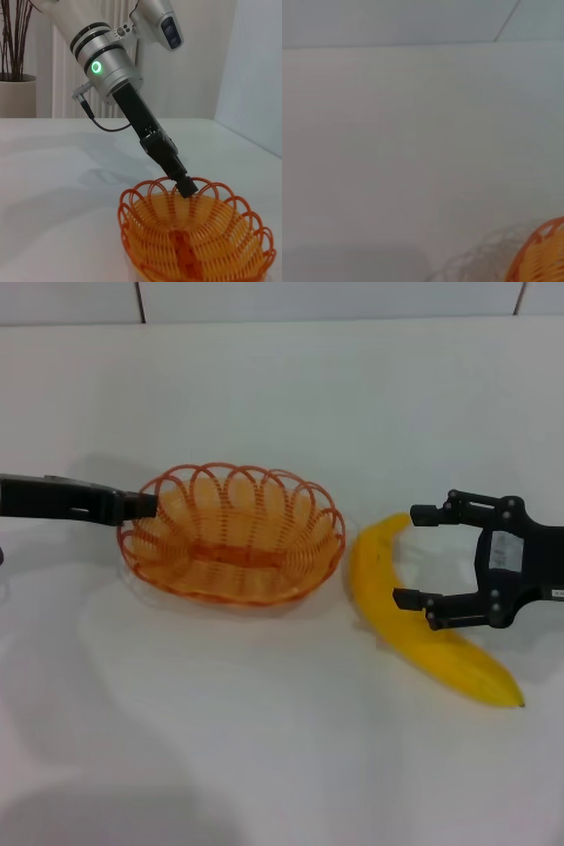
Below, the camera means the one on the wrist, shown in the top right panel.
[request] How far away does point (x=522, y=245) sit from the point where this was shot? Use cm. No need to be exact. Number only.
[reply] 31
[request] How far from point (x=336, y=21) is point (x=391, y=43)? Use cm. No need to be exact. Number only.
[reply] 9
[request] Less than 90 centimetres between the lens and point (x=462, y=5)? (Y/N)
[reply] Y.
